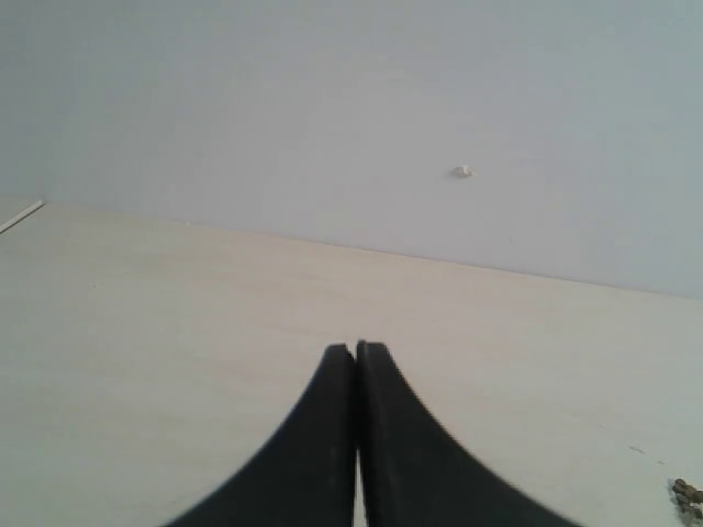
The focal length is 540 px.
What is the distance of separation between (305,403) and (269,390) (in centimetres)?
37.2

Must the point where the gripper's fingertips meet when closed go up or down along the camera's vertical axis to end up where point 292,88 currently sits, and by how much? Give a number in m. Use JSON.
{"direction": "up", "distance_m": 0.203}

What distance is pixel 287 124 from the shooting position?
0.64 m

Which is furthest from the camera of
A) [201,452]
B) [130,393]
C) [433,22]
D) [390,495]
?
[433,22]

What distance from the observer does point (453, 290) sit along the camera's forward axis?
0.66m

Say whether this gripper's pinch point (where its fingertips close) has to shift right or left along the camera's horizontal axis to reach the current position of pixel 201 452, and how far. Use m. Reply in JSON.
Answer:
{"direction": "left", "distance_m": 0.103}

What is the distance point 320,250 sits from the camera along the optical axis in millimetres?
703

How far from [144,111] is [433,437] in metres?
0.64

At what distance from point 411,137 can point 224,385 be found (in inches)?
13.92

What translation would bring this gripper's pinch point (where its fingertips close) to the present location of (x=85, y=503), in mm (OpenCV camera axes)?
(-160, 127, 208)

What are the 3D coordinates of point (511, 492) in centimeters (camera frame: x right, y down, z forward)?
(1.9, 3.0, 6.5)

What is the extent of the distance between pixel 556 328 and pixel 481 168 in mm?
203

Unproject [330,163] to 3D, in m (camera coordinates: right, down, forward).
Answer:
(-0.024, -0.093, 0.656)

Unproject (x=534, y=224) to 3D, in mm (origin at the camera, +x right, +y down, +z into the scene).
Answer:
(233, -19, 683)

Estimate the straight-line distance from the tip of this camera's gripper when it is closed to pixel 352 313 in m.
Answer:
0.46

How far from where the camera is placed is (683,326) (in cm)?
66.0

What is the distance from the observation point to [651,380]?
0.54 m

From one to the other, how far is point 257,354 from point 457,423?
7.14 inches

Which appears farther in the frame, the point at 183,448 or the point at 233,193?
the point at 233,193

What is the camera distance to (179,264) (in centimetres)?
61.6

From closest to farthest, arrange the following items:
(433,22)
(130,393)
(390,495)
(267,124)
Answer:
1. (390,495)
2. (130,393)
3. (433,22)
4. (267,124)

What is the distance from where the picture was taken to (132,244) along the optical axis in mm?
640

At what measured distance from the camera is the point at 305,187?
675 mm

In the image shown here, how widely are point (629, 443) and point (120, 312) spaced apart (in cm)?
46.2

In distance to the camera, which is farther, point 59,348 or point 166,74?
point 166,74

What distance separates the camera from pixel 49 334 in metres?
0.47
